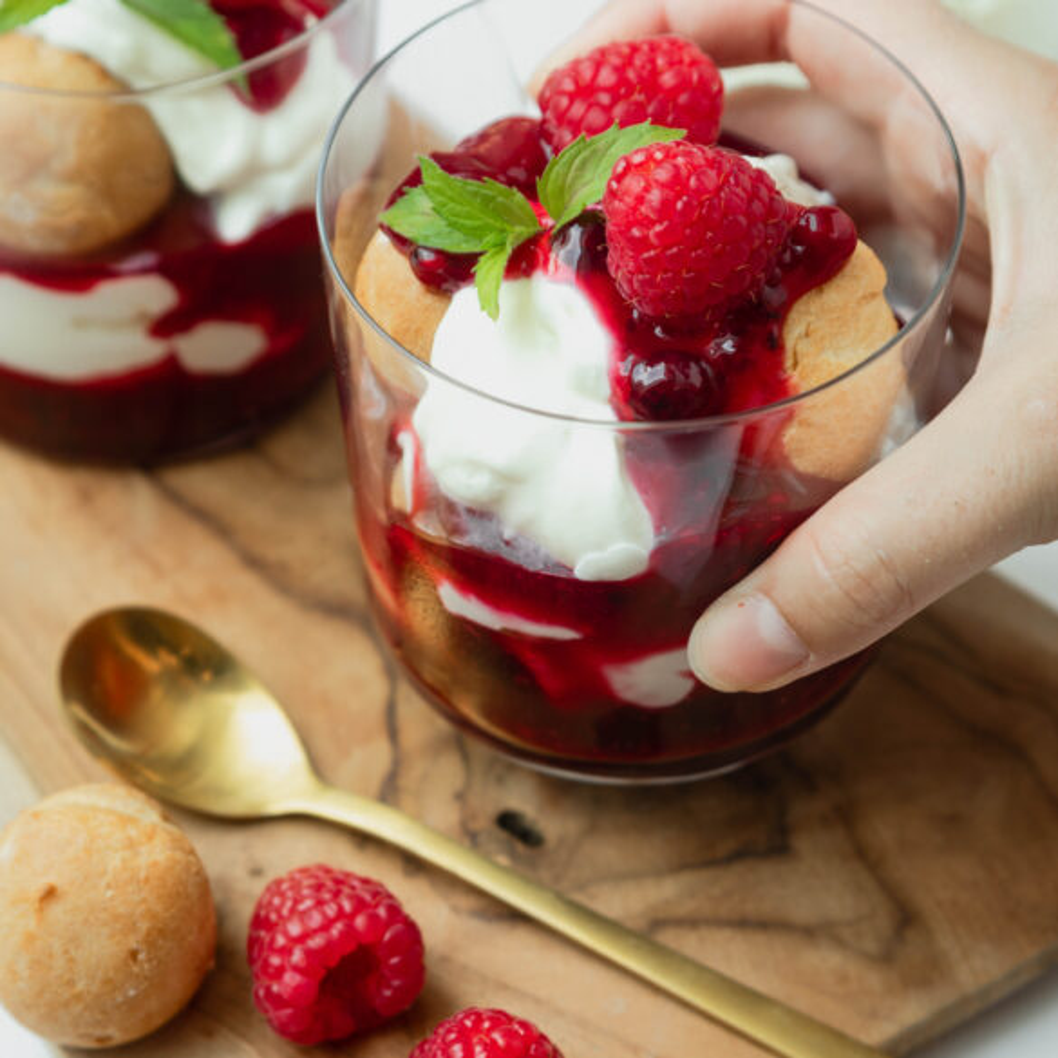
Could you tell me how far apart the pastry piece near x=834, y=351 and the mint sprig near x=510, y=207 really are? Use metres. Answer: 0.042 m
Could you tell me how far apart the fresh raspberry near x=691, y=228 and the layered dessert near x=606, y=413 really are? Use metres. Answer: 0.025 m
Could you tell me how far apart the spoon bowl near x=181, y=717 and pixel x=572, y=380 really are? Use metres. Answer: 0.093 m
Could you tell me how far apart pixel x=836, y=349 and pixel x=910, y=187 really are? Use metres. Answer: 0.043 m
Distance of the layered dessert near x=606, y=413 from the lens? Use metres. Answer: 0.279 m
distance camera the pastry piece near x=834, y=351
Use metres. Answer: 0.286 m
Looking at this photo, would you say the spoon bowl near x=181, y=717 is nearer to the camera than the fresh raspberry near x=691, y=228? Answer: no
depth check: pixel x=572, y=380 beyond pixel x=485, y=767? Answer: no
